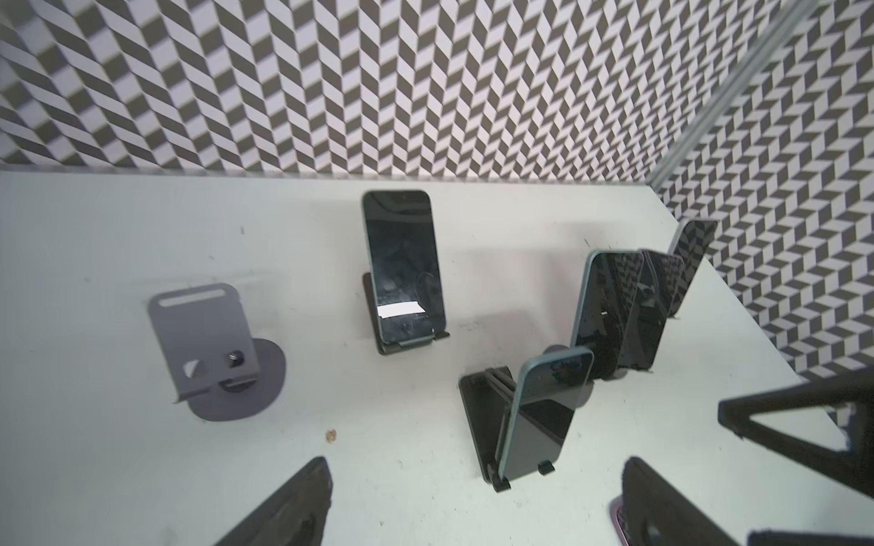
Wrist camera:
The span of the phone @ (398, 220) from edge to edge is 7 cm.
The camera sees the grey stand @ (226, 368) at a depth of 27 cm.
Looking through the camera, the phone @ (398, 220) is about 32 cm away.
